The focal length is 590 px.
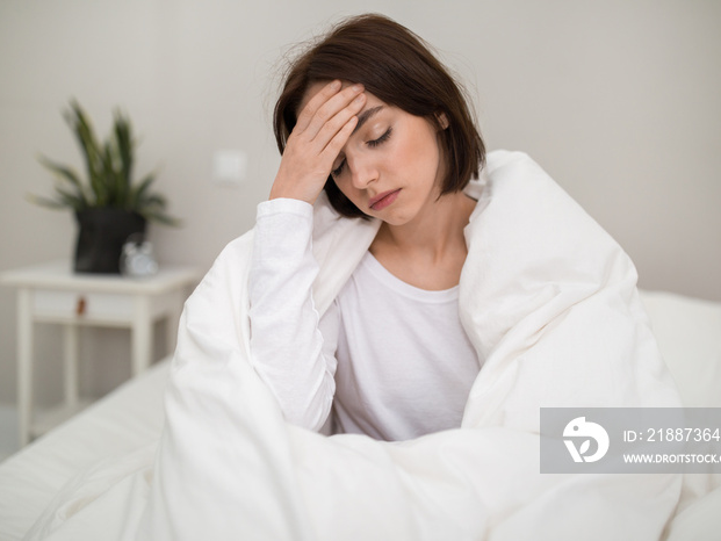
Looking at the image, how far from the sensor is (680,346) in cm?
140

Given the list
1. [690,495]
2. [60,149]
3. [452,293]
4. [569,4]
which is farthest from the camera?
[60,149]

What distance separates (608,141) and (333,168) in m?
1.25

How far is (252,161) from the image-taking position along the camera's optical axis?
2.13m

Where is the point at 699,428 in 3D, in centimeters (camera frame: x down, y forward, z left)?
(28, 104, -59)

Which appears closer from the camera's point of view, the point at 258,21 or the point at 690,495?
the point at 690,495

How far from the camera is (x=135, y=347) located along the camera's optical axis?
1.90 metres

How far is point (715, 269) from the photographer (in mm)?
1957

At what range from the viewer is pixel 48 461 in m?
1.13

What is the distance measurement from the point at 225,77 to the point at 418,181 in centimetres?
134

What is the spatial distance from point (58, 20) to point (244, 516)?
7.03 ft

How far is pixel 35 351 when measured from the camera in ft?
7.70

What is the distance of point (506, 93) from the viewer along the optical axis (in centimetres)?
190

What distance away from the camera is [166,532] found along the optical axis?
684mm

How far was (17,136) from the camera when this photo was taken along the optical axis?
88.1 inches

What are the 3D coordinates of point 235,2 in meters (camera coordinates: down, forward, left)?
(-0.93, 2.04, 0.43)

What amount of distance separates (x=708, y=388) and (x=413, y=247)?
71cm

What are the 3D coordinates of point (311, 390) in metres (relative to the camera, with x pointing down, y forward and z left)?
(0.18, 0.90, 0.07)

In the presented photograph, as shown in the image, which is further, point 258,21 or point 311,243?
point 258,21

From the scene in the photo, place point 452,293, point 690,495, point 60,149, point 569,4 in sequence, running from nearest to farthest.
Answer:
point 690,495 < point 452,293 < point 569,4 < point 60,149

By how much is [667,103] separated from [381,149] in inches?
53.2

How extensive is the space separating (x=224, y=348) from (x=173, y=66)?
162cm

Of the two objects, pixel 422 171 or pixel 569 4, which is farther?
pixel 569 4
